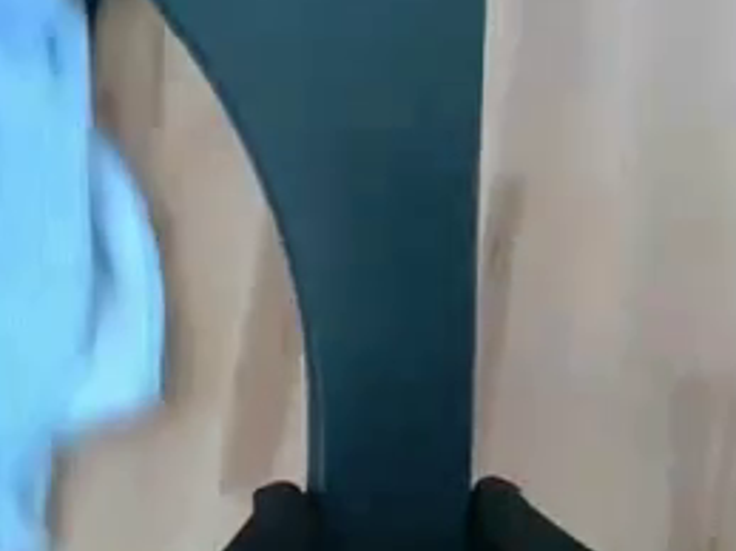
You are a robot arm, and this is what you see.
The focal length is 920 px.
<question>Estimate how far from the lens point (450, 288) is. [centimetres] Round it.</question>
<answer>10 cm</answer>
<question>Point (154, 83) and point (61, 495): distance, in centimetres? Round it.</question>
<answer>18 cm</answer>
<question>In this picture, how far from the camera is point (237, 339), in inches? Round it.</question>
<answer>14 in</answer>
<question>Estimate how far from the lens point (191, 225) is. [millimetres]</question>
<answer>381 mm</answer>
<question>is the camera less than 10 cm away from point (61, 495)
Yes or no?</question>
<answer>no</answer>
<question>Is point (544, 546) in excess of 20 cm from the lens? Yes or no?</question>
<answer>no</answer>
